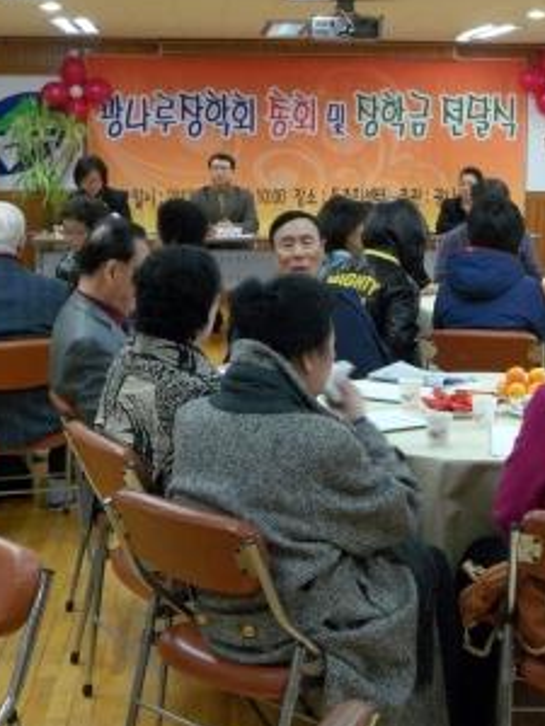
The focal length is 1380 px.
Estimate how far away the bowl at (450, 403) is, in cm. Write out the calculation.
Edges: (421, 399), (473, 401)
Actual size ~ 15.8 cm
Apparent size = sqrt((473 - 421)**2 + (401 - 399)**2) = 52 px
Depth = focal length * actual size / apparent size = 1380 * 15.8 / 52 = 419.3 cm
